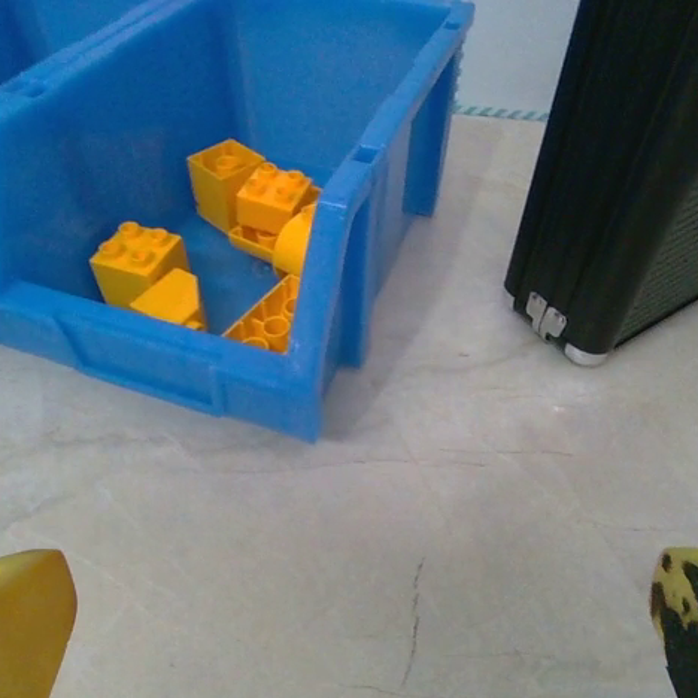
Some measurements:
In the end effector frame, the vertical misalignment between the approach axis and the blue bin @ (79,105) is 60 mm up.
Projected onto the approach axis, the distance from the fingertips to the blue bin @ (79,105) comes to 206 mm.
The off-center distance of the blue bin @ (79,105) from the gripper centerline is 120 mm to the left.
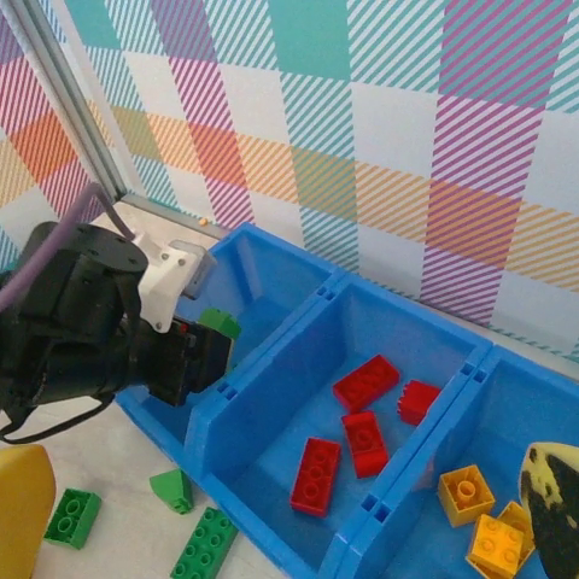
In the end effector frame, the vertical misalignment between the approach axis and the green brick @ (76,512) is 316 mm down.
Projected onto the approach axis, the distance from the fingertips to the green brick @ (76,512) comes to 242 mm.
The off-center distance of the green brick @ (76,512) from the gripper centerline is 197 mm to the left.
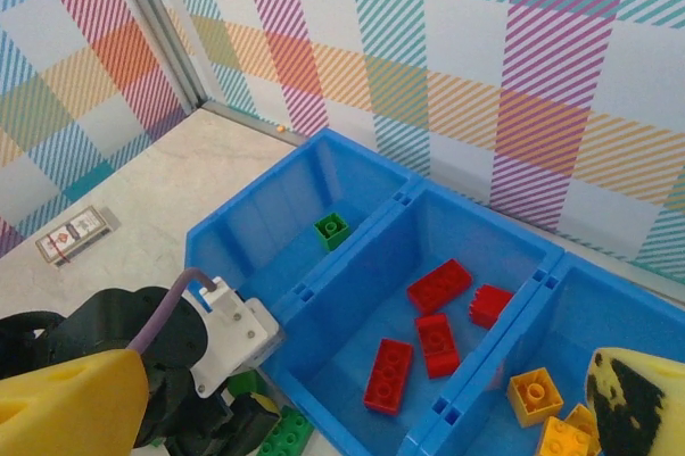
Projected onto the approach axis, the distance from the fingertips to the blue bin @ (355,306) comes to 293 mm.
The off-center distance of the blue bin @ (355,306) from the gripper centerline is 6 mm to the left.
